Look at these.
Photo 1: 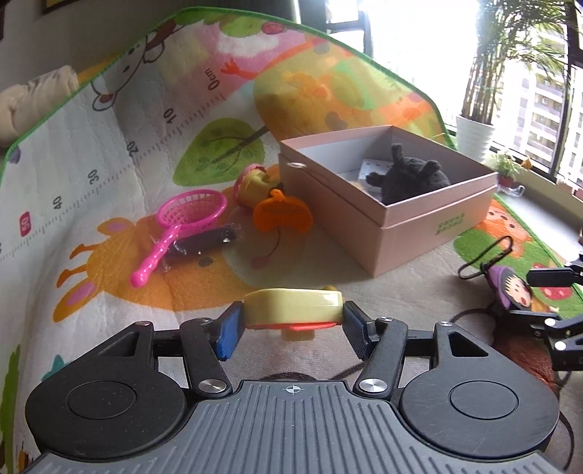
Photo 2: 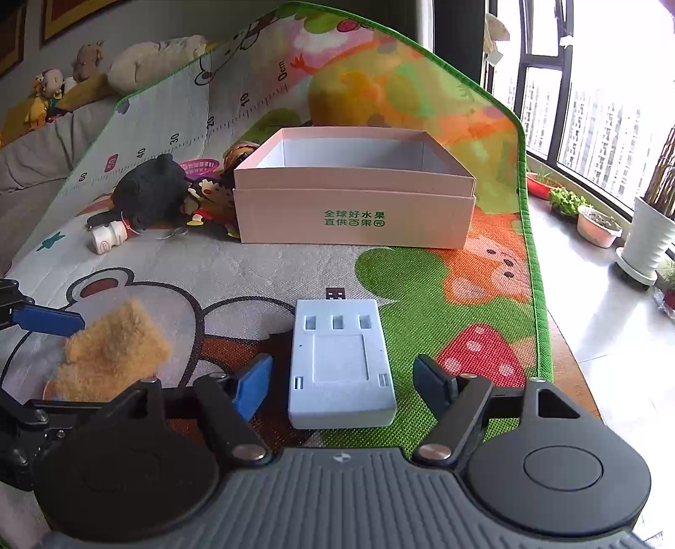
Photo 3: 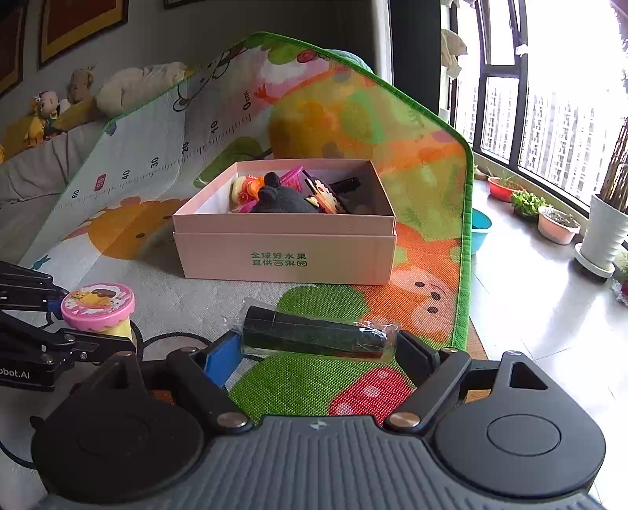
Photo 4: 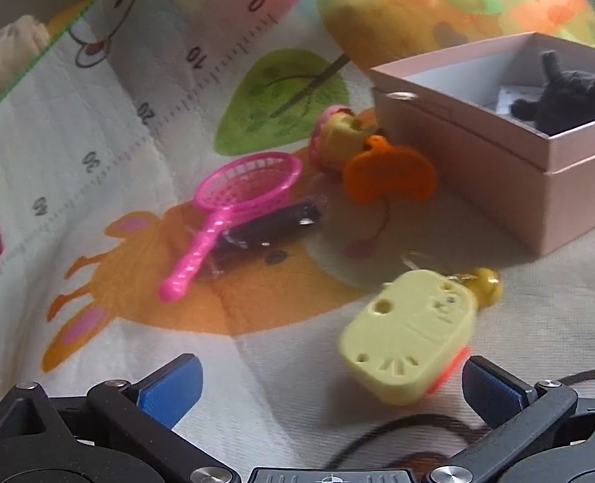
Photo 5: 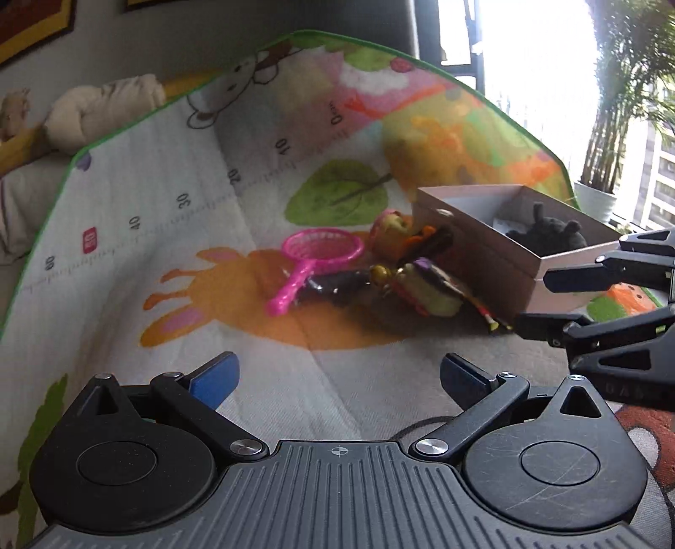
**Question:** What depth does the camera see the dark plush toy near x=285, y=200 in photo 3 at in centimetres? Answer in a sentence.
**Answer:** Along the camera's viewing axis, the dark plush toy near x=285, y=200 in photo 3 is 25.8 cm out.

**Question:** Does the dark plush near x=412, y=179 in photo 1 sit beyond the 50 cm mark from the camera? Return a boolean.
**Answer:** False

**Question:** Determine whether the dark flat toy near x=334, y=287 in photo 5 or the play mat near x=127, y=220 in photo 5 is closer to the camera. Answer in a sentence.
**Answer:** Looking at the dark flat toy near x=334, y=287 in photo 5 and the play mat near x=127, y=220 in photo 5, the camera sits closer to the dark flat toy.

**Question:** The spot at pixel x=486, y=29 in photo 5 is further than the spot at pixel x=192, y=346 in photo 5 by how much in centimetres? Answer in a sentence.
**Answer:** The front-to-back separation from the spot at pixel x=192, y=346 in photo 5 back to the spot at pixel x=486, y=29 in photo 5 is 181.8 cm.

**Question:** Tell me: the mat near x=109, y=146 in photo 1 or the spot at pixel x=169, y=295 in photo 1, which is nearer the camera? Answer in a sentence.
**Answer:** Of the mat near x=109, y=146 in photo 1 and the spot at pixel x=169, y=295 in photo 1, nearest the camera position is the spot at pixel x=169, y=295 in photo 1.

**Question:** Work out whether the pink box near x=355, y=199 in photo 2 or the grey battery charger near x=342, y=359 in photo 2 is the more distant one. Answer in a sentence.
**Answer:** For the pink box near x=355, y=199 in photo 2 versus the grey battery charger near x=342, y=359 in photo 2, the deeper object is the pink box.

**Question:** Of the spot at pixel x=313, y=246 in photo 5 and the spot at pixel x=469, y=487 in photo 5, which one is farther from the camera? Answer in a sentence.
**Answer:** Comparing how far the spot at pixel x=469, y=487 in photo 5 and the spot at pixel x=313, y=246 in photo 5 are from the camera, the farther is the spot at pixel x=313, y=246 in photo 5.

